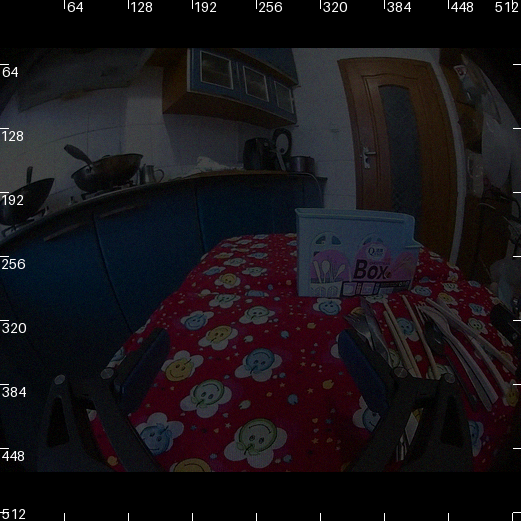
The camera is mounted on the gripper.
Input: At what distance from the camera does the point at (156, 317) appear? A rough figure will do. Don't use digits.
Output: Two hundred thirty-five millimetres.
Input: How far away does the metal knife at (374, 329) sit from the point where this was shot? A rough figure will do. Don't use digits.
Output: One hundred sixty-six millimetres.
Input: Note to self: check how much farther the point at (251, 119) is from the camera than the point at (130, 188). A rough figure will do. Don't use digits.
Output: Seven hundred eighty-seven millimetres.
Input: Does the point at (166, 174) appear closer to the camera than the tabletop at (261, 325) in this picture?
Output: No.
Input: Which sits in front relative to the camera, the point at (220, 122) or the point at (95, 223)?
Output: The point at (95, 223).
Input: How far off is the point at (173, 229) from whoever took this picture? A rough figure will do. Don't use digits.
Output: Six hundred forty-eight millimetres.
